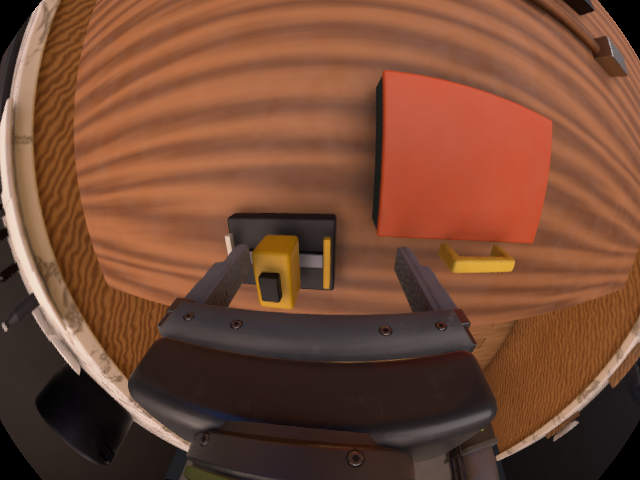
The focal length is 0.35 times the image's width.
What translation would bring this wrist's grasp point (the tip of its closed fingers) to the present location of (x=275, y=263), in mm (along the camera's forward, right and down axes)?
(3, -35, 5)

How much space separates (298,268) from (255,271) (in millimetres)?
43

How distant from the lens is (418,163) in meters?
0.15

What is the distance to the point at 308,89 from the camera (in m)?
0.17

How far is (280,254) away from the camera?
16.4 centimetres

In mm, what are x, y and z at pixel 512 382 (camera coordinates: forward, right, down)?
(1028, 1554, 1151)

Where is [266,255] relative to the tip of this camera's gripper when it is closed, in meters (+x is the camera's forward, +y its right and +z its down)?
(0.001, -0.042, -0.001)

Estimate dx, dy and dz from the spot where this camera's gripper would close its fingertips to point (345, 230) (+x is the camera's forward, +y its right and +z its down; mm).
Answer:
(60, 24, -23)

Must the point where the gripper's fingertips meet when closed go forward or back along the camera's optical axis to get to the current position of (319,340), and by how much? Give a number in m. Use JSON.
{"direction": "back", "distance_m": 0.100}

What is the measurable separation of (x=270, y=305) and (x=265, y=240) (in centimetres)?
5.7

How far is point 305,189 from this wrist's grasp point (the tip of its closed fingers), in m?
0.08

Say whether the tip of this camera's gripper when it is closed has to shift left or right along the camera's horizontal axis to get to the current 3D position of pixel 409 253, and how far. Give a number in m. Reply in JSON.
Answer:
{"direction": "right", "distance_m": 0.060}

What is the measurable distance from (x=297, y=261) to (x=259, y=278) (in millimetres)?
43

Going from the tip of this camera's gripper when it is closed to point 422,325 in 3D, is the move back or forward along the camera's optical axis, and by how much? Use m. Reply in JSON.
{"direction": "back", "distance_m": 0.097}

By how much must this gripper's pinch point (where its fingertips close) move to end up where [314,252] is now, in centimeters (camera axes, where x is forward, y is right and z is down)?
(4.6, -0.7, -0.1)

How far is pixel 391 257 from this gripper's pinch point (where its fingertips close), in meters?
0.10

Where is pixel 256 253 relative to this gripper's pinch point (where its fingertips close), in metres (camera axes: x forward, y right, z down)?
(0.002, -0.050, -0.003)

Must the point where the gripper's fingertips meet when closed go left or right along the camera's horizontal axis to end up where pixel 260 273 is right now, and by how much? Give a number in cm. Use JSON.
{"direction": "left", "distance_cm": 4.9}

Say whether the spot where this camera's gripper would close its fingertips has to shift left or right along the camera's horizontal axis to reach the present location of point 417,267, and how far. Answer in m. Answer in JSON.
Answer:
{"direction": "right", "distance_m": 0.058}

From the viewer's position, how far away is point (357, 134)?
0.18 m
